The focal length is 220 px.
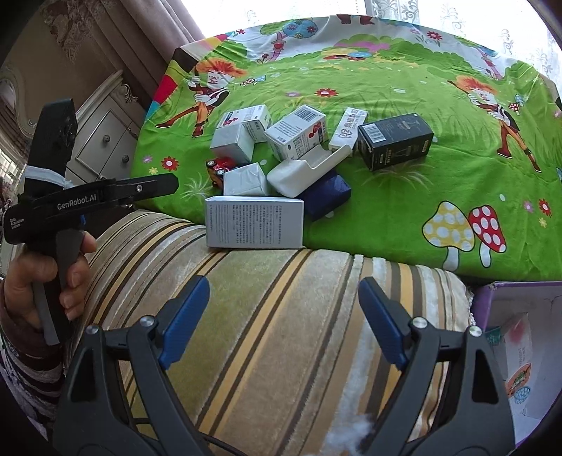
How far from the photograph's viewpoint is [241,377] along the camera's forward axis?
0.092 m

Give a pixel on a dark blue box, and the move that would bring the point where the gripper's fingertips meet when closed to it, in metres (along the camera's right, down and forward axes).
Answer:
[327,195], offset (0.039, -0.058, 0.072)

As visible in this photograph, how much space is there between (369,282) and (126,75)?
865mm

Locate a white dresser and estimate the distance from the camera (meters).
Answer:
[105,140], 0.477 meters

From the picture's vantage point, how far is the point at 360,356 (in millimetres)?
96

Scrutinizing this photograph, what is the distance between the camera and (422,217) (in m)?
0.188

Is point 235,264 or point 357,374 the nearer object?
point 357,374

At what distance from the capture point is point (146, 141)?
0.335 m

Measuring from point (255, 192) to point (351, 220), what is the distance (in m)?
0.097

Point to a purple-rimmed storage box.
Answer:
(542,315)

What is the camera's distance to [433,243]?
0.172 meters

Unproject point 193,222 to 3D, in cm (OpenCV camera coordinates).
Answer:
(-12.1, 0.6, 26.9)

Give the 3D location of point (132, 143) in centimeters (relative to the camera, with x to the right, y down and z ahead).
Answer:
(-53.9, -26.4, 59.7)

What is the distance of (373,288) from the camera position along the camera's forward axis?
96mm

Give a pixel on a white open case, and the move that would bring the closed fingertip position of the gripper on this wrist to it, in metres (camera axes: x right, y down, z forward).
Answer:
(306,170), offset (0.019, -0.079, 0.064)

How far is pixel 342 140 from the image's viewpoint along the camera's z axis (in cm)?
23.7

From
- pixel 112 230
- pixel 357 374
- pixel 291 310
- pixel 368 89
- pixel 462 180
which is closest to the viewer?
pixel 357 374

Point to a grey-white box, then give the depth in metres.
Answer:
[255, 222], 0.174 metres

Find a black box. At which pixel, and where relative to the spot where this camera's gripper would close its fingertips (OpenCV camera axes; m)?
[395,140], offset (0.112, -0.115, 0.060)

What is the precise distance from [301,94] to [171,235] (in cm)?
30.0

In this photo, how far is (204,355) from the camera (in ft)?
0.341

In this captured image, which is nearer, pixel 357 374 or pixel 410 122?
pixel 357 374

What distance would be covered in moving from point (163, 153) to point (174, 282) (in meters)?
0.273
